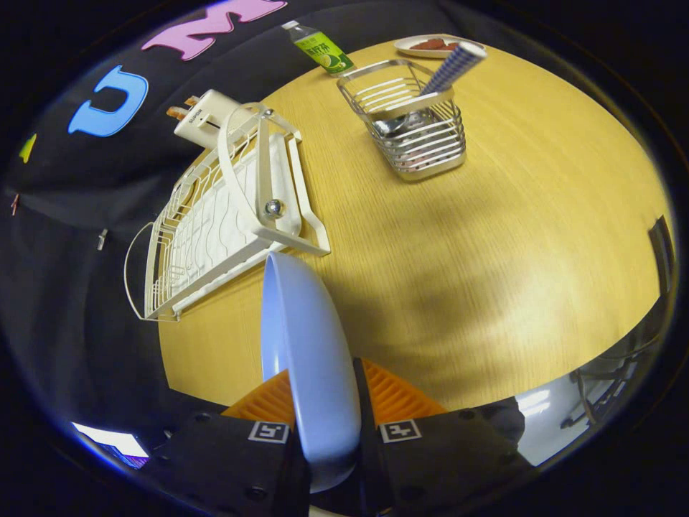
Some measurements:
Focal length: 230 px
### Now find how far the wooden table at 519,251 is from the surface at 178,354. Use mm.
593 mm

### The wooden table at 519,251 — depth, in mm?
143 mm

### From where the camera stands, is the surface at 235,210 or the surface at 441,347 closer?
the surface at 441,347

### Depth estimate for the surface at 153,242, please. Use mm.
388 mm

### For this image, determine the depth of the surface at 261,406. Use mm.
77 mm

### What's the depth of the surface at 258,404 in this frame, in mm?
78 mm

